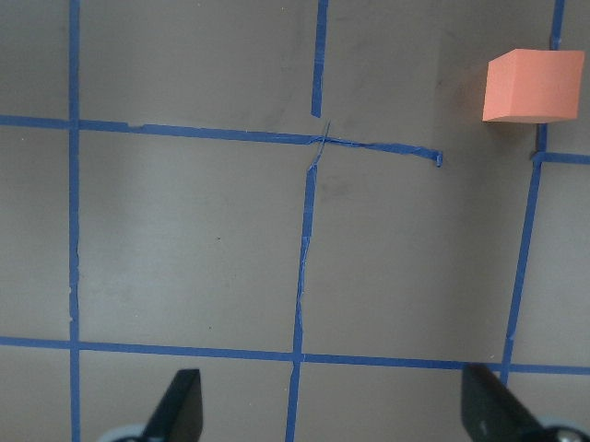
<question>How far are the tips of the gripper jaws from the orange block near x=533, y=85 (cm)?</question>
<answer>34.5cm</answer>
